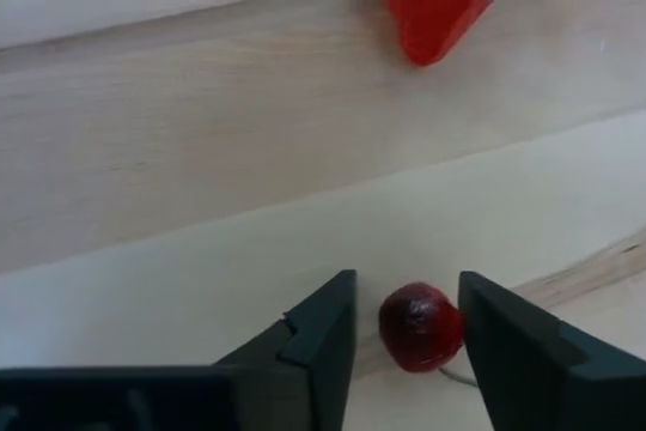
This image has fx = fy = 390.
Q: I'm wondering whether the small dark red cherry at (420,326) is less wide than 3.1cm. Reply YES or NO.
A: YES.
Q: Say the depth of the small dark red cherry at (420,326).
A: About 9.5cm.
